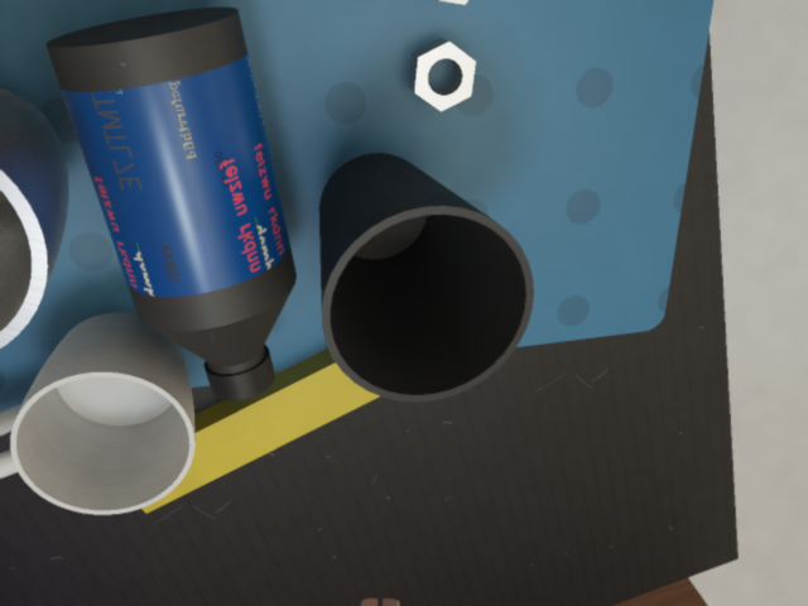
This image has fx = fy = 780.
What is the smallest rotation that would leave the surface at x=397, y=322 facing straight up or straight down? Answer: roughly 84°
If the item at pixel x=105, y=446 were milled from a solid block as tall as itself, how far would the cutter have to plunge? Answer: roughly 2.3 in
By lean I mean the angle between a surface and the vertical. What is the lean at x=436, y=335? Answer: roughly 7°
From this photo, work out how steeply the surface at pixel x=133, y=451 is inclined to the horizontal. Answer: roughly 84°
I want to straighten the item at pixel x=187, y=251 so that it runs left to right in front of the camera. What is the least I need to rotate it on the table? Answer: roughly 82°
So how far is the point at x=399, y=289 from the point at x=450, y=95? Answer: roughly 3.5 in
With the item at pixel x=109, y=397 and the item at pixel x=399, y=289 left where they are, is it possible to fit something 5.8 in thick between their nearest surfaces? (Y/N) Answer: N
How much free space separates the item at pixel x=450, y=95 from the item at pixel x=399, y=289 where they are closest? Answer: roughly 1.1 in
